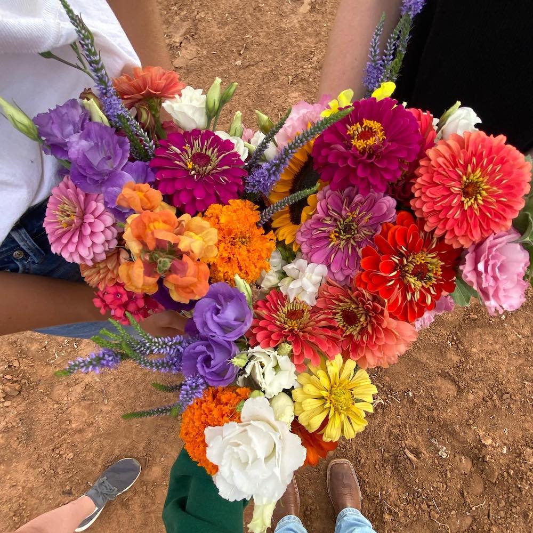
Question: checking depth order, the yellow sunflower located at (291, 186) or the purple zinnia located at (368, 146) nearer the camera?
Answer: the purple zinnia

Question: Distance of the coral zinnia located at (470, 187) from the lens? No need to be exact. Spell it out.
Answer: three hundred ninety-two millimetres

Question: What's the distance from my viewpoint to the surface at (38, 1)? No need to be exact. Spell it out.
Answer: three hundred ninety millimetres

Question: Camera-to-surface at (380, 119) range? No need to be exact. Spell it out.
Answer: three hundred ninety-nine millimetres

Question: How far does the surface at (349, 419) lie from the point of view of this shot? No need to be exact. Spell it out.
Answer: four hundred forty-one millimetres

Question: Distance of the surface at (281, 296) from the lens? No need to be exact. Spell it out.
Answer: four hundred forty-one millimetres

